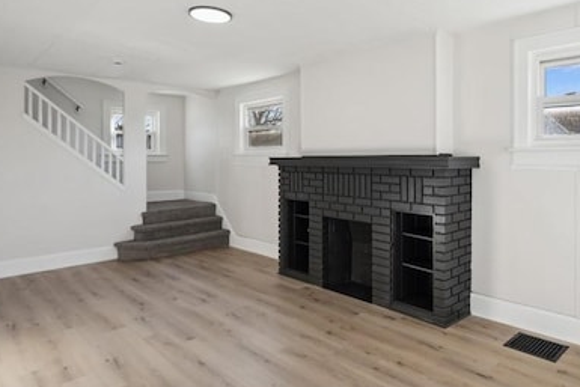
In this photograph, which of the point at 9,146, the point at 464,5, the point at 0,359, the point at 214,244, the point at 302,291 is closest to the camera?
the point at 464,5

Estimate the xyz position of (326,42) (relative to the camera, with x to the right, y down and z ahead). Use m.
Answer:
(0.37, -1.46, 3.80)

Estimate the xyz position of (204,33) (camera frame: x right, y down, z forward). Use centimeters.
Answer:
(-73, -143, 371)

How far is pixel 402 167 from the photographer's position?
3.34 meters

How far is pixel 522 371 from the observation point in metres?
2.42

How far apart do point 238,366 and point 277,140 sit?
350 centimetres

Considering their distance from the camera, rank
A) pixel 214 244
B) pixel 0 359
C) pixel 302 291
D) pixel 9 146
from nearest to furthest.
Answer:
pixel 0 359, pixel 302 291, pixel 9 146, pixel 214 244

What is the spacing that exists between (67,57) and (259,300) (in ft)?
11.1

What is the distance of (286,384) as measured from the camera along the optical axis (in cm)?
256

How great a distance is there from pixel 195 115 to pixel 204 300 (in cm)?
437

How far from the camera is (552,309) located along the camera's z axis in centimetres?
282

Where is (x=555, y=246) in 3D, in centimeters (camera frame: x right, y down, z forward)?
(201, 41, 277)

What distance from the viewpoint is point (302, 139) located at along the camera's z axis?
4854 mm

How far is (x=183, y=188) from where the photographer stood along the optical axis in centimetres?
828

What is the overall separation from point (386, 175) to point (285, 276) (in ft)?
6.35

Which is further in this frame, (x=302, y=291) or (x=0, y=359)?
(x=302, y=291)

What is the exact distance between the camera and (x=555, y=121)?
2785mm

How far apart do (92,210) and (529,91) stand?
18.1ft

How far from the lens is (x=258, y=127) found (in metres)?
6.11

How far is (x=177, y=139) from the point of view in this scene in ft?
26.9

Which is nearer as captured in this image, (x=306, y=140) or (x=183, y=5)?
(x=183, y=5)

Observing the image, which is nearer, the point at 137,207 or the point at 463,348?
the point at 463,348

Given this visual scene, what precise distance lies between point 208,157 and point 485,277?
5.26 metres
